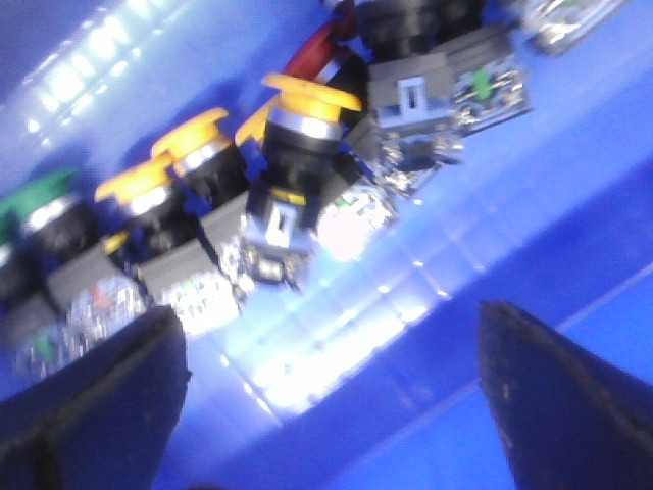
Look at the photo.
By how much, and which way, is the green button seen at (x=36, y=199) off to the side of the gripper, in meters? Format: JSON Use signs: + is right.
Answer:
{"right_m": -0.123}
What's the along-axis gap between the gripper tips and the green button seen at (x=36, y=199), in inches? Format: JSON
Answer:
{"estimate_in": 4.4}
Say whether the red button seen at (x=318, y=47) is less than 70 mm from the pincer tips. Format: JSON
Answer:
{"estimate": false}
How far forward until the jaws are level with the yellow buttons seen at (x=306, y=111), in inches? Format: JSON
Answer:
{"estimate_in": 3.4}
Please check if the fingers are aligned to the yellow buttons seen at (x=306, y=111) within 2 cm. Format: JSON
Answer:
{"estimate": false}
